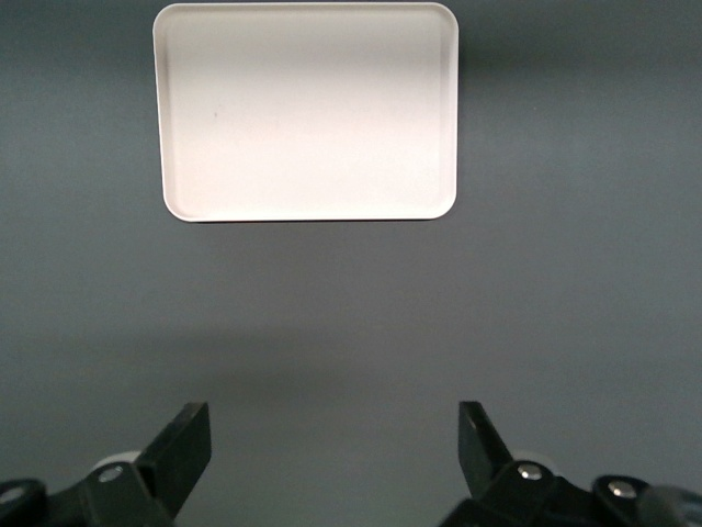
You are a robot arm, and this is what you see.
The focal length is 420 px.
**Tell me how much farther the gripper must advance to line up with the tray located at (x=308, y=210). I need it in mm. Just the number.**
403

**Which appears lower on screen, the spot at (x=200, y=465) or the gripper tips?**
the spot at (x=200, y=465)

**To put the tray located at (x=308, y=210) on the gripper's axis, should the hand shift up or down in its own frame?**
up

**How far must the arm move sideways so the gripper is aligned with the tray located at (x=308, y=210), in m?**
0.053 to the left

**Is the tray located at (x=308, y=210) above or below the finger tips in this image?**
above

